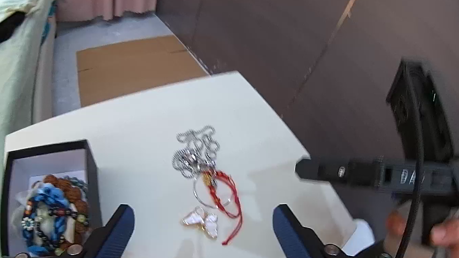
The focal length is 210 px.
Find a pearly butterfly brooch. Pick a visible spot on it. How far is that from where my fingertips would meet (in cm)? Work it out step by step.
Where the fingertips would meet: at (201, 204), depth: about 13.1 cm
Pearly butterfly brooch: at (199, 218), depth: about 23.1 cm
Ahead = object depth - fingertip depth = 23.1 - 13.1 = 10.0 cm
Right of the fingertips: about -0.3 cm
Down from the fingertips: about 4.3 cm
Total distance = sqrt(ahead^2 + right^2 + down^2) = sqrt(10.0^2 + (-0.3)^2 + 4.3^2) = 10.9 cm
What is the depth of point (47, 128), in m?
0.250
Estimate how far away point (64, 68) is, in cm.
95.3
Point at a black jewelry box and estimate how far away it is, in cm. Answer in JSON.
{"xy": [72, 158], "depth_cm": 20.3}
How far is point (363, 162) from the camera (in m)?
0.110
